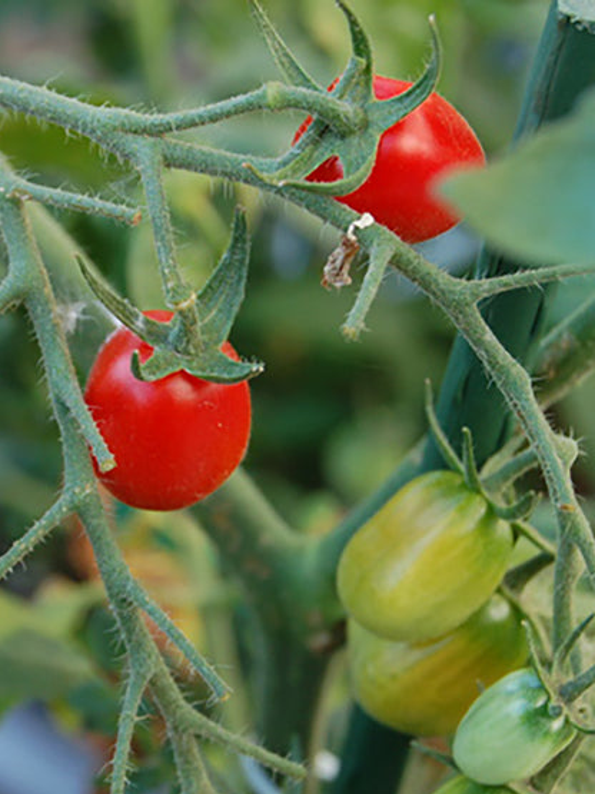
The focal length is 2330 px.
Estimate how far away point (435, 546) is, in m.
0.349
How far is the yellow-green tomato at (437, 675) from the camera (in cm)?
36.1
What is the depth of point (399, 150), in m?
0.322
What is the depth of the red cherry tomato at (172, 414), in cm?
32.8
